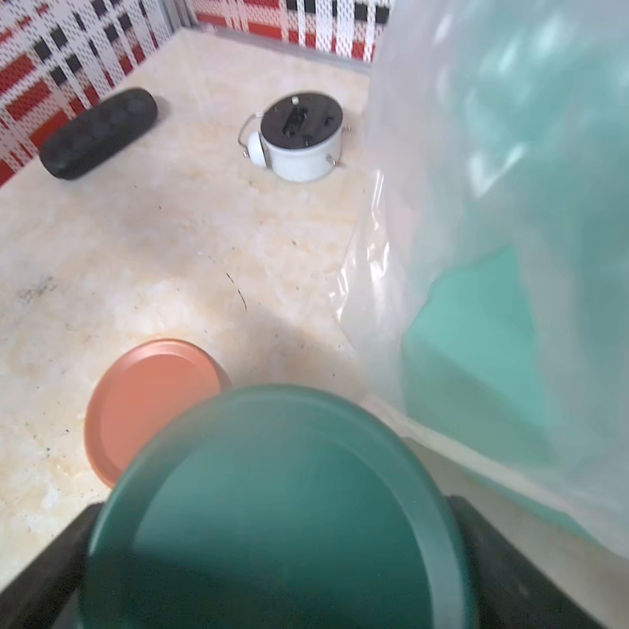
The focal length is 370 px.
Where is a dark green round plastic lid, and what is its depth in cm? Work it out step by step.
Position in the image: (276, 539)
Edge pixels: (98, 521), (454, 521)
Span in pixels = 454 - 98 = 356 px
Actual span ≈ 7.7 cm
Distance = focal length * actual span / span in pixels = 370 * 7.7 / 356 = 8.0 cm
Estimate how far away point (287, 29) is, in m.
0.565
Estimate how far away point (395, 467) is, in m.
0.082
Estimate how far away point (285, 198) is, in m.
0.408
